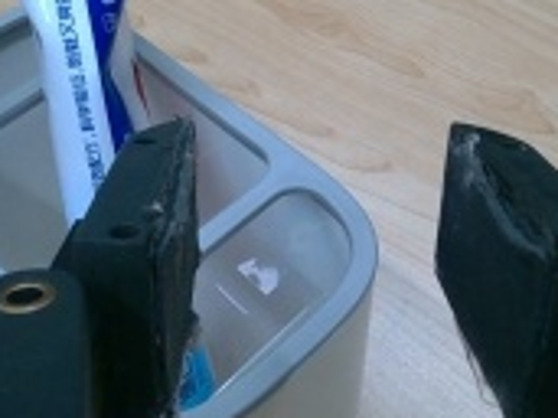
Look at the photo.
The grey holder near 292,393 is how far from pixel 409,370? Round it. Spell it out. Twelve centimetres.
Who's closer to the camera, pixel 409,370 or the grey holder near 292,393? The grey holder near 292,393.
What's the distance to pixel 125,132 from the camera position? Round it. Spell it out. Eighteen centimetres.
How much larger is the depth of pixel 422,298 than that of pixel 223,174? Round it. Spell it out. Eight centimetres.
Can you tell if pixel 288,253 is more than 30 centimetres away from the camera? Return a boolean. False
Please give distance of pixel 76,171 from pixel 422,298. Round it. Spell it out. Fifteen centimetres.
